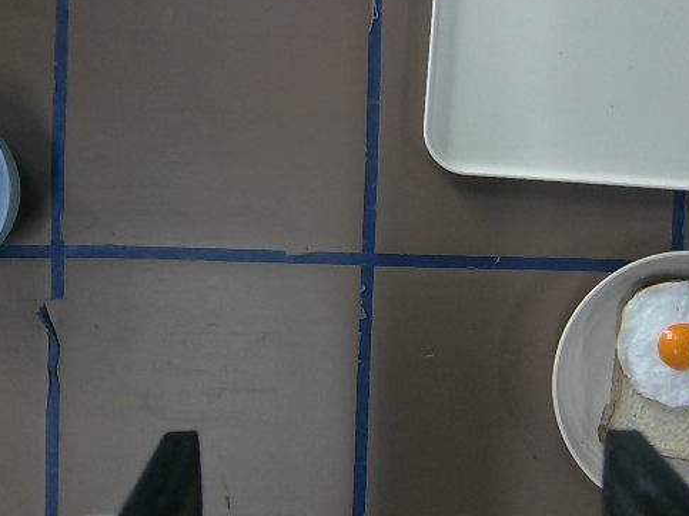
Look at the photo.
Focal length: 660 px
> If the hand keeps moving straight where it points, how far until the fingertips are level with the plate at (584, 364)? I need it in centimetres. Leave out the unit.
33.7
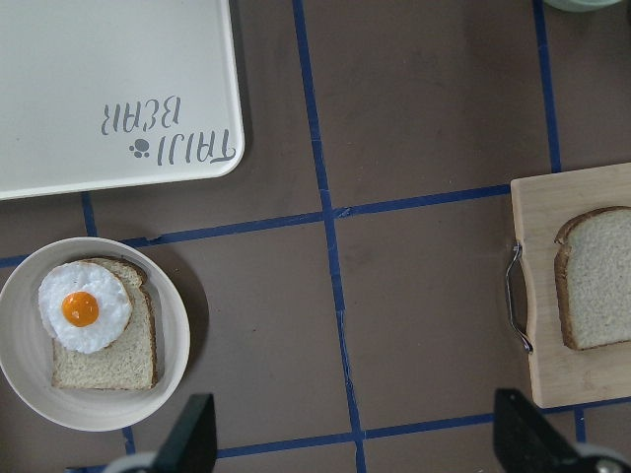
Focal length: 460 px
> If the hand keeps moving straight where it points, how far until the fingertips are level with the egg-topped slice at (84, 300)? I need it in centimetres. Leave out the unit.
28.6
